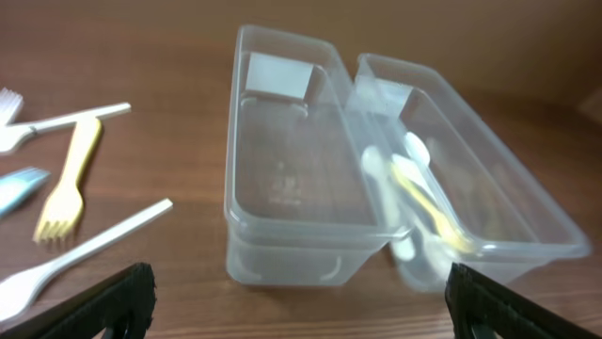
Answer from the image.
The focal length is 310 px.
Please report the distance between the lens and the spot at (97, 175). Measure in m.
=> 0.290 meters
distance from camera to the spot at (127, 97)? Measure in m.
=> 0.384 meters
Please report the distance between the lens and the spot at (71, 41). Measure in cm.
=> 44.1 centimeters
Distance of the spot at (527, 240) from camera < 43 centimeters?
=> yes
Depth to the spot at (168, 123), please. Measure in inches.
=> 14.5 inches
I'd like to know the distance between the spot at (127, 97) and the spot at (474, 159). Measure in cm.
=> 44.1 centimeters
